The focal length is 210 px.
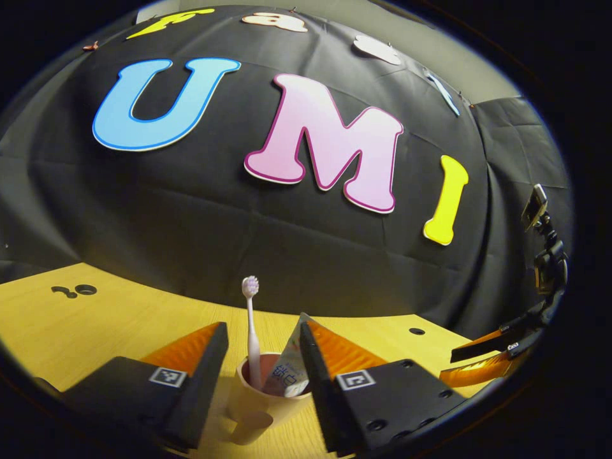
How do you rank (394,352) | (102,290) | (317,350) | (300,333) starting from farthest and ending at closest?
(394,352)
(102,290)
(300,333)
(317,350)

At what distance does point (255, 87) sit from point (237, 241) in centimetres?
37.9

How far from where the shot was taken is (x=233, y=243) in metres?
0.379

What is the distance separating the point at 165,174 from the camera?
306 mm

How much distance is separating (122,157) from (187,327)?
40.5cm

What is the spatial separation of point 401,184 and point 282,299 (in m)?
0.429

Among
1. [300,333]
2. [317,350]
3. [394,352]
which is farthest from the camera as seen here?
[394,352]

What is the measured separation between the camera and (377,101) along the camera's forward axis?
1.371 ft

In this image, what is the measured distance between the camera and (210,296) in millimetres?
399

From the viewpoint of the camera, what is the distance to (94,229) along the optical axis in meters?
0.268

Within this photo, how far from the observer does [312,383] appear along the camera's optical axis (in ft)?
0.262

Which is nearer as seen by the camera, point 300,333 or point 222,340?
point 222,340

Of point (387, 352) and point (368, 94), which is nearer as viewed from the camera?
point (387, 352)

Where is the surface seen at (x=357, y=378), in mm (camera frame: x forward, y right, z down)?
(64, 26, 71)

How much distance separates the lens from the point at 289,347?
5.51 inches

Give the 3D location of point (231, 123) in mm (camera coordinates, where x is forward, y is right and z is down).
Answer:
(327, -133, -236)

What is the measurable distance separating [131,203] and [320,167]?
1.296 ft

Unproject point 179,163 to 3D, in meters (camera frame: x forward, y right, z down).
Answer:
(0.310, -0.229, -0.145)

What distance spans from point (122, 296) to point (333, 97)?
67.1 cm

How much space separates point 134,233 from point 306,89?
516mm

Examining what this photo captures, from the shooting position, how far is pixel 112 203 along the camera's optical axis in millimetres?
277

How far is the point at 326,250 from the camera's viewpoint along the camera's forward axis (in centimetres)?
43.6

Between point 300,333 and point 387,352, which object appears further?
point 387,352
